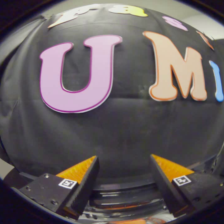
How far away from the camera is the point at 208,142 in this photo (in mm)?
378

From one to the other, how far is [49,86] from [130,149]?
1.167 ft

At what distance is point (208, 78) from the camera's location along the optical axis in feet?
1.08

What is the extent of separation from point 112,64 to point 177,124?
346 mm

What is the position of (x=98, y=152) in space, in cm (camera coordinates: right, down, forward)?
(-4.9, 15.2, 31.6)

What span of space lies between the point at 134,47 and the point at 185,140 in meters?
0.48

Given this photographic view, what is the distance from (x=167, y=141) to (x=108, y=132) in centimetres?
23.5

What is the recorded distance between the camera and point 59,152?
0.30 metres

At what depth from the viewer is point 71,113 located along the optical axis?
293mm

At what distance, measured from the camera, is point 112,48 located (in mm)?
263

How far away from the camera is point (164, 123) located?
33.1cm

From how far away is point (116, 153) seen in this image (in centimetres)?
32.4

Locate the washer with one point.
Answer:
(125,199)

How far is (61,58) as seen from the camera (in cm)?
25.5

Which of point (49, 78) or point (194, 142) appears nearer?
point (49, 78)

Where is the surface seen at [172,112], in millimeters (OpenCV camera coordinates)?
(223, -3, 329)
